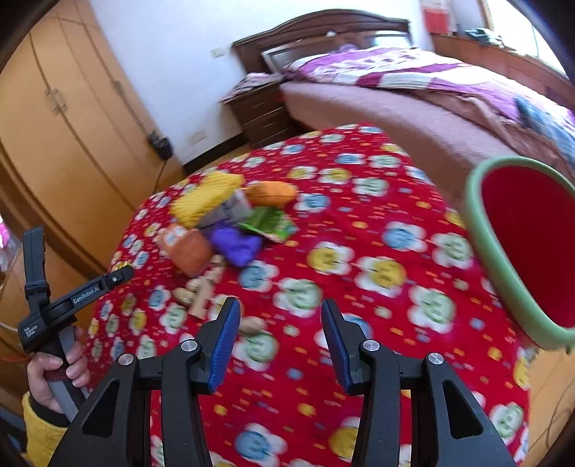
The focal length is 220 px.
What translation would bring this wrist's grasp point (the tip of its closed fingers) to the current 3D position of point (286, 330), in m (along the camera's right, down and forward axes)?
(0.002, 0.032, 0.043)

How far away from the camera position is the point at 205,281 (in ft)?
0.750

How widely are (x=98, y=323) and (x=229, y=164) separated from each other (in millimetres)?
391

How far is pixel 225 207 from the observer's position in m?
0.252

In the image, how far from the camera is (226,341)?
89mm

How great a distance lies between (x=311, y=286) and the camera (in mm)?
190

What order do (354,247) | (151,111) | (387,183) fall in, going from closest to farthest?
(354,247)
(387,183)
(151,111)

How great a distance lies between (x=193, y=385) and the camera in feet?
0.202

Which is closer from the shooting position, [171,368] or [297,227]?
[171,368]

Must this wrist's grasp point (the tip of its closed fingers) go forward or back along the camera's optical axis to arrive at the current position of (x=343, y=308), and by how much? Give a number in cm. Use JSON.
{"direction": "forward", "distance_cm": 3.9}

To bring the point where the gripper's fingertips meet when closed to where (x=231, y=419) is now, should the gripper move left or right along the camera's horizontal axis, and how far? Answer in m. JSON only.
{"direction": "left", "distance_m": 0.042}

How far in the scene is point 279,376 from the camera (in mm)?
150

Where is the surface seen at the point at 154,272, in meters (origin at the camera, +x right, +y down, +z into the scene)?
(-0.188, 0.040, 0.286)

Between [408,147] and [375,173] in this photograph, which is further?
[408,147]

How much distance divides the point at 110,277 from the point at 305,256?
0.219 meters

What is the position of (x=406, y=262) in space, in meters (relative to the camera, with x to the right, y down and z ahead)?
(0.106, 0.014, 0.168)

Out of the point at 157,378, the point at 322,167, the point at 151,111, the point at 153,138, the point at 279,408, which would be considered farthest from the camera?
the point at 151,111

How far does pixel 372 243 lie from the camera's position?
19.3 centimetres

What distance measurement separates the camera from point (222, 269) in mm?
239

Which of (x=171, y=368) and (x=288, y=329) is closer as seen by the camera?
(x=171, y=368)

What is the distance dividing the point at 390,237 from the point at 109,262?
789 mm

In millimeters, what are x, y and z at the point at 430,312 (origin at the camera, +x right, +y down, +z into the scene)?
(112, 51, 136)

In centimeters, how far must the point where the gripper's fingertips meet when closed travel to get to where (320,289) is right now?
6.4

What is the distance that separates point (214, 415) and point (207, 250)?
177 millimetres

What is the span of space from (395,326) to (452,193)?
0.578 meters

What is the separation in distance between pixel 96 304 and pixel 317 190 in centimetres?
43.4

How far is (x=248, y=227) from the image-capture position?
0.730 feet
